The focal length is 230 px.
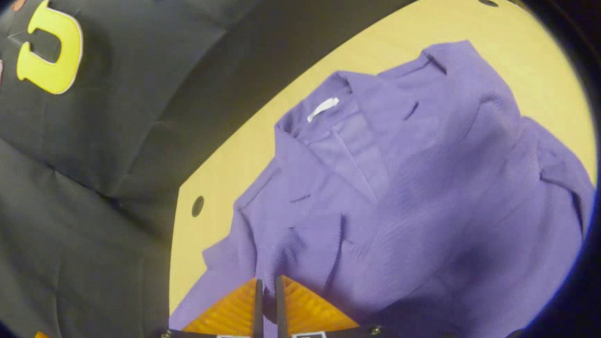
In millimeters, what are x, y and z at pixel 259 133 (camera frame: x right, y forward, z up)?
(-79, 429, 81)

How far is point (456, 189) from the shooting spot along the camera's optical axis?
12.9 centimetres

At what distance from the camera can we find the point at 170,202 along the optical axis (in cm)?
71.4

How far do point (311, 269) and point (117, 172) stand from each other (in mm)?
724

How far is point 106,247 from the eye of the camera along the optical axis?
2.354ft

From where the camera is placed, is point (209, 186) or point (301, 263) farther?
point (209, 186)

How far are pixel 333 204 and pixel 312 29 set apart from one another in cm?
35.9

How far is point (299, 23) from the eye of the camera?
33.2cm

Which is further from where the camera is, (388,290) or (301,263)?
(301,263)

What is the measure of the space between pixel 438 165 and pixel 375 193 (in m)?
0.086

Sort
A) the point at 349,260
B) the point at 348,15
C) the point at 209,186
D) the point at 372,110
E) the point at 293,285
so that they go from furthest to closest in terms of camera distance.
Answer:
1. the point at 209,186
2. the point at 348,15
3. the point at 372,110
4. the point at 349,260
5. the point at 293,285

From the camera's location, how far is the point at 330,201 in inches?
9.49

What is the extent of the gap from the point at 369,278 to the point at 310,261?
62 millimetres

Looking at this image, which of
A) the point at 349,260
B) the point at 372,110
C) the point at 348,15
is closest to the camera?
the point at 349,260

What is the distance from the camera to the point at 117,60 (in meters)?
0.293

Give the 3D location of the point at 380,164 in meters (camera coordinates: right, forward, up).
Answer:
(0.086, 0.227, 0.005)

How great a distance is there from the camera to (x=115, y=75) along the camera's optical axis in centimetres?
32.2

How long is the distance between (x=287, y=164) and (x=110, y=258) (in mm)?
1088

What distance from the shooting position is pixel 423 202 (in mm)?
141

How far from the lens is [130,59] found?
0.303 m

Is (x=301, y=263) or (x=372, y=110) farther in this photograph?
(x=372, y=110)

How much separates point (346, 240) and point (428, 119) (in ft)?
0.506

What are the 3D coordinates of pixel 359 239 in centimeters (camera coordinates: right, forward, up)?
(5.5, 18.7, -7.1)
